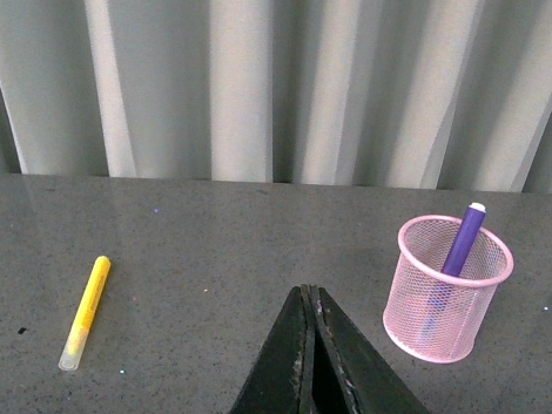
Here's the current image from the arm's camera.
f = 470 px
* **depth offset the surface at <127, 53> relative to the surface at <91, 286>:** 11 centimetres.
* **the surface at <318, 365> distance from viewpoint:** 8 centimetres.
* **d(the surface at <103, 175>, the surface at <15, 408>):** 42 centimetres.
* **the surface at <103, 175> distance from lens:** 71 centimetres.
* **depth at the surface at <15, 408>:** 34 centimetres.
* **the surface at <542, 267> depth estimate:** 54 centimetres.
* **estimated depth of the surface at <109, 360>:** 39 centimetres.
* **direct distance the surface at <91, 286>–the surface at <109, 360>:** 9 centimetres.
